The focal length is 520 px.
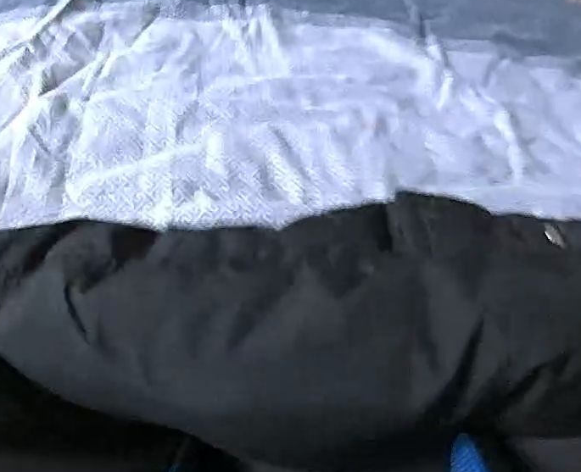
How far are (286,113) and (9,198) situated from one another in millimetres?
200

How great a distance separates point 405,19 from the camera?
0.517 meters

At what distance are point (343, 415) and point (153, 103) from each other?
301mm

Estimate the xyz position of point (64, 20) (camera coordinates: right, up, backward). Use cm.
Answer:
(-20.8, 20.2, -41.8)

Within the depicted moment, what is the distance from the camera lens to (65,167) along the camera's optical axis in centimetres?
31.1

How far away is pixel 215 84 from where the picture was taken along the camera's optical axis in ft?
1.261

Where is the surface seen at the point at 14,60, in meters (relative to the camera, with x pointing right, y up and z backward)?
(-0.229, 0.152, -0.373)

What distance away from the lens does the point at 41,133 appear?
0.326m

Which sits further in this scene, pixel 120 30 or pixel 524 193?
pixel 120 30

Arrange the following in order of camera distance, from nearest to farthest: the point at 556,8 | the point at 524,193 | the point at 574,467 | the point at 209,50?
the point at 574,467, the point at 524,193, the point at 209,50, the point at 556,8

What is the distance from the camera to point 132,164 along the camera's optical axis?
32.0 cm

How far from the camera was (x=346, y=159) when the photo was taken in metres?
0.351

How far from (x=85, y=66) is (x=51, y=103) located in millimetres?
52

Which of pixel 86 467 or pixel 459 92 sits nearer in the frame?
pixel 86 467

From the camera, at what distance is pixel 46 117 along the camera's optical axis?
13.21 inches

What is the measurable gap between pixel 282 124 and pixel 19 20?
0.284 meters

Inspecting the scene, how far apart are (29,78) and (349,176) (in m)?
0.261

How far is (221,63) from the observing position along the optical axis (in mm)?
403

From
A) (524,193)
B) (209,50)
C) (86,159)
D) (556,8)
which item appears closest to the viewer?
(86,159)

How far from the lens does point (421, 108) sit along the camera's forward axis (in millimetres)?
407

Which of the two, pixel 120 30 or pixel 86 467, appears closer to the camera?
pixel 86 467

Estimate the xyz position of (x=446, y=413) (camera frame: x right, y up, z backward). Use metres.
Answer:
(0.039, -0.044, -0.120)

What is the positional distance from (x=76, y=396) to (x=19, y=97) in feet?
0.994
